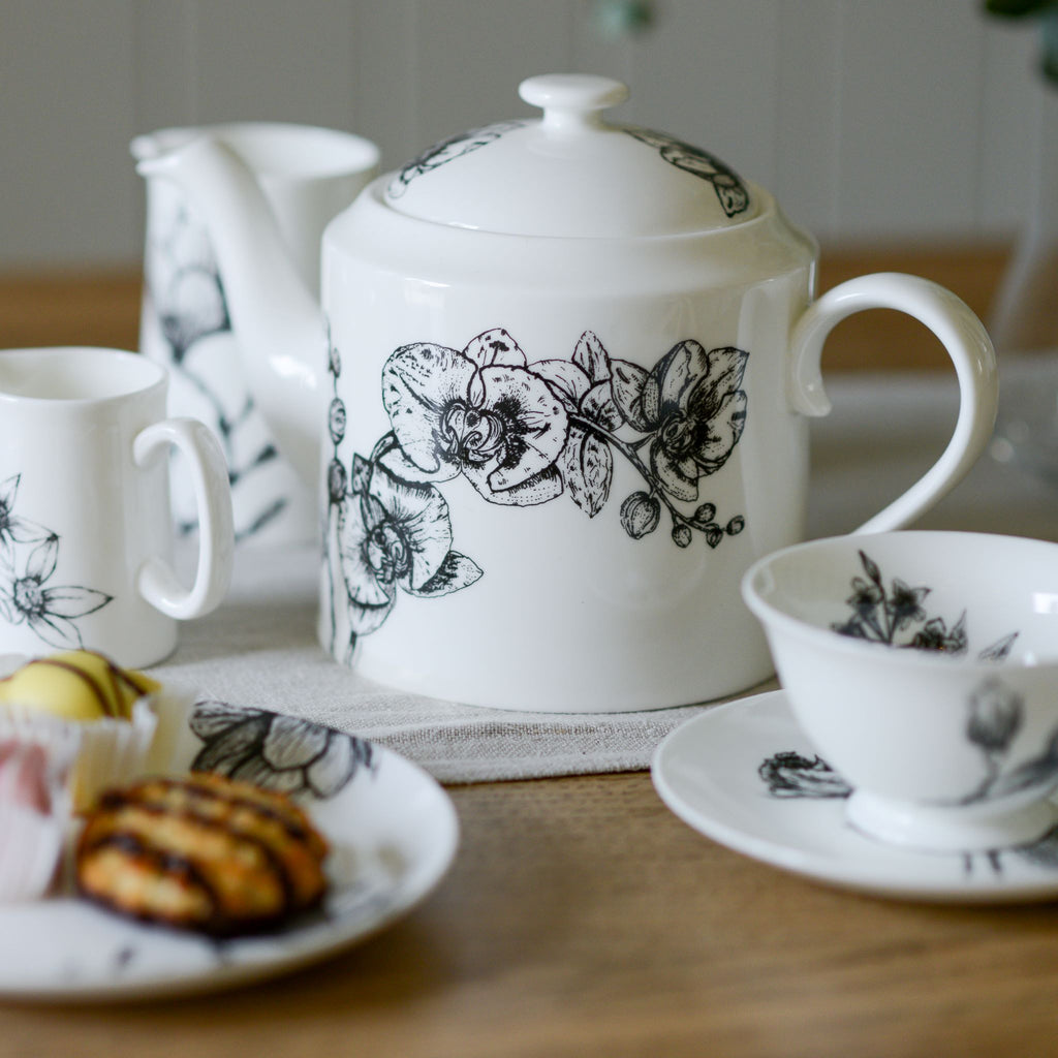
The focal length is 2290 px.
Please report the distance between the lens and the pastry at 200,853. It's 48.4 cm away.
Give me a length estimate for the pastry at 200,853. I'd put the pastry at 200,853 at 5.2 cm.
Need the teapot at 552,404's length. My estimate is 22.9 cm.
